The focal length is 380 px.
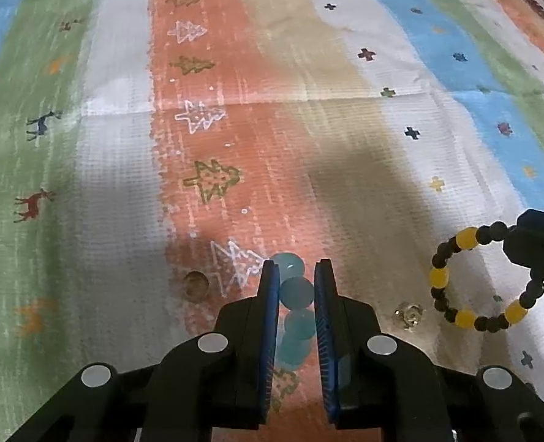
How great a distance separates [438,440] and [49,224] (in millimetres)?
266

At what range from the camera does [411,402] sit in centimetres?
6.2

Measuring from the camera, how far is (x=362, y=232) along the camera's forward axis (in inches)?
10.87

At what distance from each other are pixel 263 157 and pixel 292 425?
7.77 inches

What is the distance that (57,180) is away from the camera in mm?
255

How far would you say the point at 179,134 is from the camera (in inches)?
11.58

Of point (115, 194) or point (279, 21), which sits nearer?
point (115, 194)

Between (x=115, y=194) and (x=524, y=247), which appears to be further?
(x=115, y=194)

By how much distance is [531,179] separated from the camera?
0.34m

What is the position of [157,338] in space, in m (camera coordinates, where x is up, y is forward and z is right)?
(-0.073, 0.217, -0.071)

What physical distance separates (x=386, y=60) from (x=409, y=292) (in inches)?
10.56

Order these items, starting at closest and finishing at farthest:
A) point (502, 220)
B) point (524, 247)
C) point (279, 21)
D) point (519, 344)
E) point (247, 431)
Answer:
1. point (524, 247)
2. point (247, 431)
3. point (519, 344)
4. point (502, 220)
5. point (279, 21)

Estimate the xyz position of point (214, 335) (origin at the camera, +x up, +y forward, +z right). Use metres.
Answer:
(-0.027, 0.085, -0.013)

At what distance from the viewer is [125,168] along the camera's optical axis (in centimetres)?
27.1

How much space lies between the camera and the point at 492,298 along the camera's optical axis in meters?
0.26

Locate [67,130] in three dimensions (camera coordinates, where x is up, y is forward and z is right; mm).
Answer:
(71, 277, -173)

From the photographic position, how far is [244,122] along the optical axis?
1.014 feet

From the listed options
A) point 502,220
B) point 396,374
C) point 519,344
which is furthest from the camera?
point 502,220

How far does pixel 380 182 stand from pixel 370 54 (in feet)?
0.58

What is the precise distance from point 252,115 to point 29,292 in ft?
0.75

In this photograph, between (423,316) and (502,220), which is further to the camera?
(502,220)

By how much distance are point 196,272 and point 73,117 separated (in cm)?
17.6

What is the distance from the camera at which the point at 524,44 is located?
49.8cm
